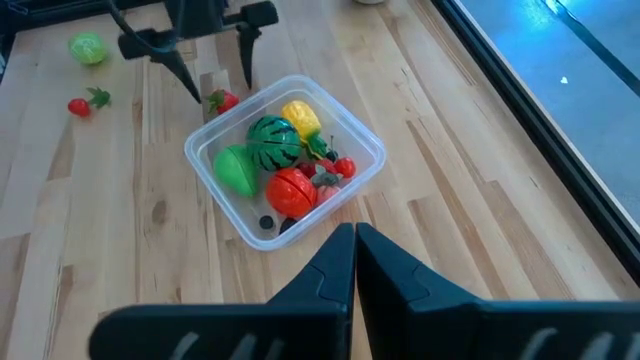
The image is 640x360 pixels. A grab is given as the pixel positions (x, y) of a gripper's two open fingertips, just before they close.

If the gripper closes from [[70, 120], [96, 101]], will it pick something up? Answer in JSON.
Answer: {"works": true}

